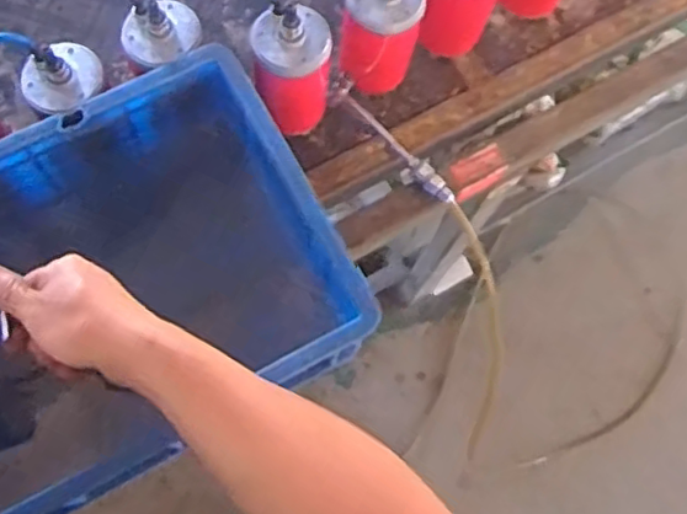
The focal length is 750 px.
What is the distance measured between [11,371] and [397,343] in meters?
0.901

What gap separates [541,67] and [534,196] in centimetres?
63.4

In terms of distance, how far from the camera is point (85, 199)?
2.424 feet

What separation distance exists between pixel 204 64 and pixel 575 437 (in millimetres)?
1136

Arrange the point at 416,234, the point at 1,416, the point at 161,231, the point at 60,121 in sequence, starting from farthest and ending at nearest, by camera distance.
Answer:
the point at 416,234 → the point at 161,231 → the point at 1,416 → the point at 60,121

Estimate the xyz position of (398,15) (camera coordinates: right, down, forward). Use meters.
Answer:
(0.052, -0.228, 0.692)

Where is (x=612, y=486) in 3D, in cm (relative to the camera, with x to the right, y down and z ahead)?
(49.4, 41.7, 147.5)

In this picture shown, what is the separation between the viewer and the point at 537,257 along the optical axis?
1609 mm

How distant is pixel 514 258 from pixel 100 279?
3.944 feet

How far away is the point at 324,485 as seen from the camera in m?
0.465

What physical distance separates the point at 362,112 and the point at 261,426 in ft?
1.364

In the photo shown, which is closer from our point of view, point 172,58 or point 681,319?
point 172,58

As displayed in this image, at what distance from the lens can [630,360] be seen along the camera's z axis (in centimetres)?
154.2

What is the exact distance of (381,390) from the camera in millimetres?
1467

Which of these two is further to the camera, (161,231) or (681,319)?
(681,319)

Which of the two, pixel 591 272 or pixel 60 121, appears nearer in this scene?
pixel 60 121

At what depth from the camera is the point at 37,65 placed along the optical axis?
644 millimetres

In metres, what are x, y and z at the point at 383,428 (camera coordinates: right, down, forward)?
(0.073, 0.319, 1.466)

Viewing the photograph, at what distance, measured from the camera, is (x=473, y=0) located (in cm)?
77.1

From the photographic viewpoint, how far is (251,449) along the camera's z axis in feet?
1.587

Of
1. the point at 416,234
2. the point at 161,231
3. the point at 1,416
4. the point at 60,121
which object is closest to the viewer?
the point at 60,121

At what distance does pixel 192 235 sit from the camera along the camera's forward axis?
0.808 metres

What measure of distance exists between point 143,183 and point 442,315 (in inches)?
33.74
